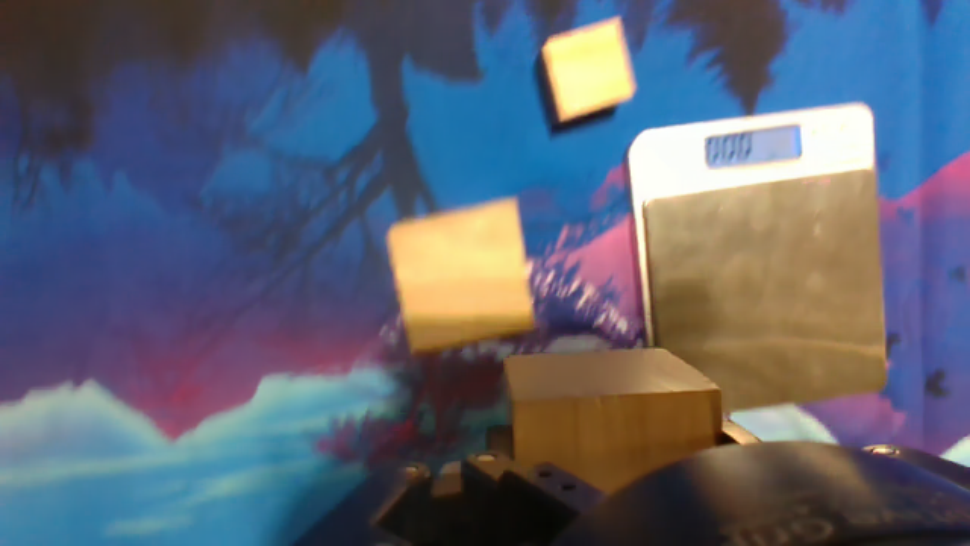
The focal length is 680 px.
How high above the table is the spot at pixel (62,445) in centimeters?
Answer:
0.0 cm
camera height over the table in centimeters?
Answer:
30.6 cm
